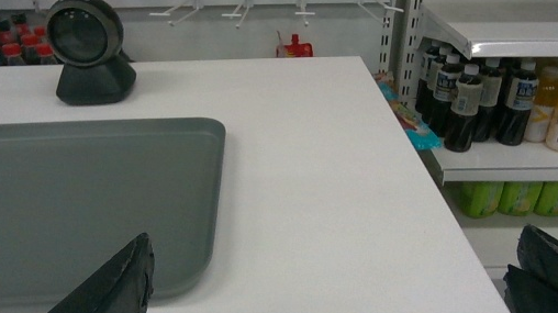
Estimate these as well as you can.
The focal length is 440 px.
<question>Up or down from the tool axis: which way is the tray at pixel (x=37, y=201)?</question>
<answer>Down.</answer>
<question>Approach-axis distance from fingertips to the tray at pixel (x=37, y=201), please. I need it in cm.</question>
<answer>24.2 centimeters.</answer>
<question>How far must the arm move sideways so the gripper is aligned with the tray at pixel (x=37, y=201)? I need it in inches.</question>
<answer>Left by 9.7 inches.</answer>
